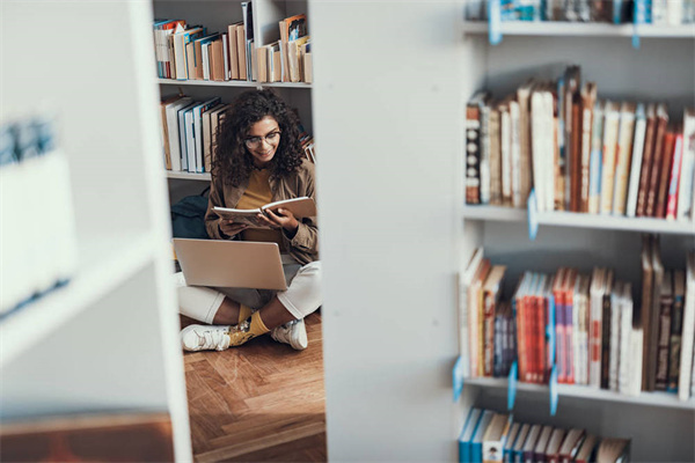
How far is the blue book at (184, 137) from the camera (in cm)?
382.8
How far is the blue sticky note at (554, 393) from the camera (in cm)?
195.8
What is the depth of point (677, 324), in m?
1.88
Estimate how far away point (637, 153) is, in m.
1.79
